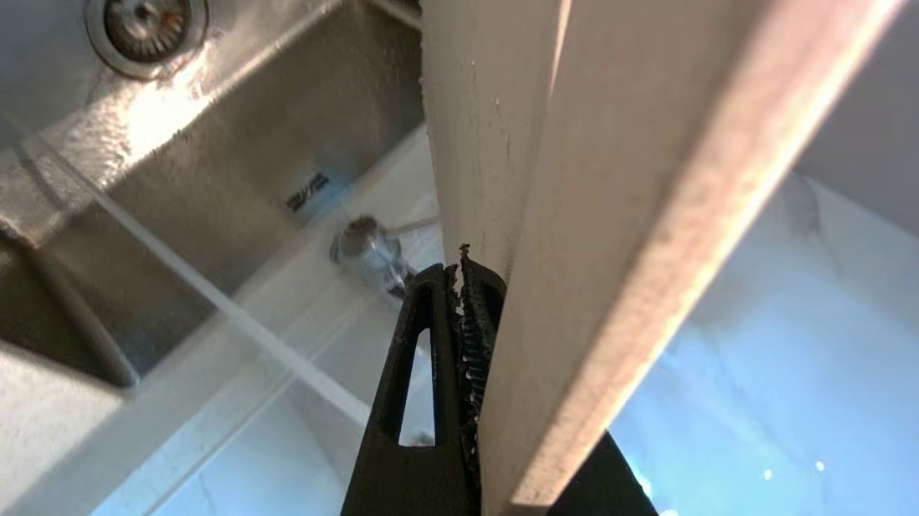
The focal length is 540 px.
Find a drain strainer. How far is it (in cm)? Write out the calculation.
Pixel: (145, 30)
Edges: (90, 38), (202, 38)
Size in pixels = 202 - 90 = 112 px
True size ≈ 10.1 cm
Distance = focal length × true size / size in pixels = 540 × 10.1 / 112 = 48.7 cm
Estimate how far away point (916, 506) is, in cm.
50.8
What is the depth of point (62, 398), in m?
0.416
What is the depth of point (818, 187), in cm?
62.6
